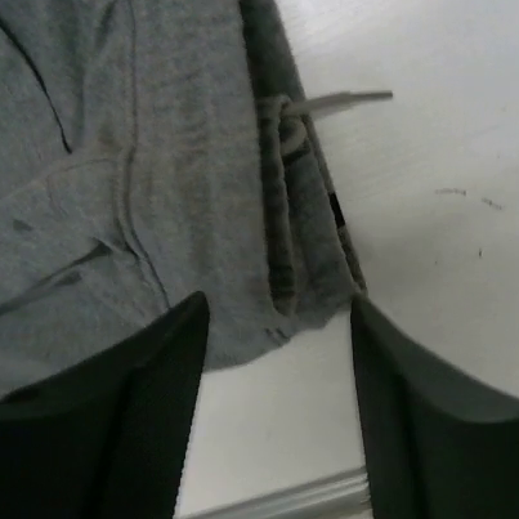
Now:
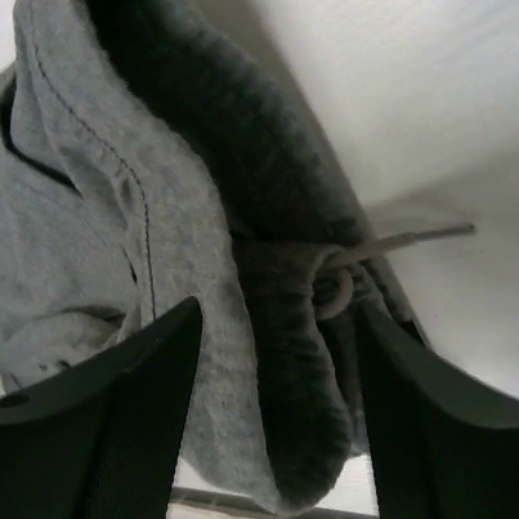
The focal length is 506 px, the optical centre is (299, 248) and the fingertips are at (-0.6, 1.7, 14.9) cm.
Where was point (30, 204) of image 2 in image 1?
out of view
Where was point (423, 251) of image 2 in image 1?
[346, 118]
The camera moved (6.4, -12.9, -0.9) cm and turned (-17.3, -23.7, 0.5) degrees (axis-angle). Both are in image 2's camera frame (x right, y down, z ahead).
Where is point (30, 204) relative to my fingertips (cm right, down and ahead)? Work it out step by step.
Same point in image 1: out of view, so can't triangulate
Depth ~ 24.5 cm
Right of the camera ~ -13.2 cm
Down from the camera ~ -2.2 cm
Offset = (right, down, depth) - fingertips = (-13.2, -2.2, 24.5) - (-0.6, 1.7, 14.9) = (-12.6, -3.9, 9.6) cm
Is that point where the fingertips would close? no
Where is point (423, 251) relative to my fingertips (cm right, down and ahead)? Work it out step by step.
Same point in image 1: (346, 118)
Lens distortion: small
Without the rotation = (346, 118) rotated by (17.3, 23.7, -0.5) degrees = (606, -105)
Parallax in y = -105 - 251 = -356 px
Pixels from centre = -105 - 248 = -353 px
Depth = (focal length * move down - pixels from centre * move ahead) / parallax = (506 * (-12.9) - (-353) * (-0.9)) / (-356) = (-6527.4 - 317.7) / (-356) = -6845.1 / (-356) = 19.2 cm
Right of the camera = (x - centre x) * depth / focal length = (423 - 299) * 19.2 / 506 = 4.7 cm
Down from the camera = (y - centre y) * depth / focal length = (251 - 248) * 19.2 / 506 = 0.1 cm
Offset = (right, down, depth) - fingertips = (4.7, 0.1, 19.2) - (-0.6, 1.7, 14.9) = (5.3, -1.6, 4.3) cm
Is that point where the fingertips would close? no
